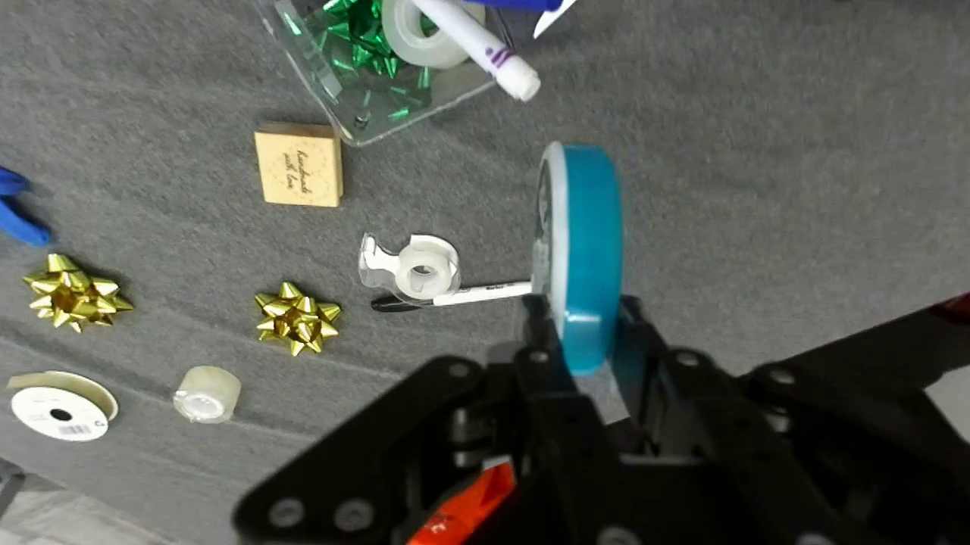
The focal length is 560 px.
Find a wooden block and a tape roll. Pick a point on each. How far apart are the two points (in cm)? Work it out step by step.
Wooden block: at (301, 168), depth ≈ 36.8 cm
Tape roll: at (206, 392), depth ≈ 51.3 cm
Difference across the image ≈ 22.5 cm
Depth difference = 51.3 - 36.8 = 14.5 cm
Straight-line distance = √(difference across the image² + depth difference²) = √(22.5² + 14.5²) = 26.8 cm
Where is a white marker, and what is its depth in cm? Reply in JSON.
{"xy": [485, 294], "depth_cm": 46.4}
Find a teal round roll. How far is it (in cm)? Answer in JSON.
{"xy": [596, 227], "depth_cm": 15.7}
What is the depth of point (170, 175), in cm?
39.6
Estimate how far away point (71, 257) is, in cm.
44.0
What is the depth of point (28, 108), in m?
0.363
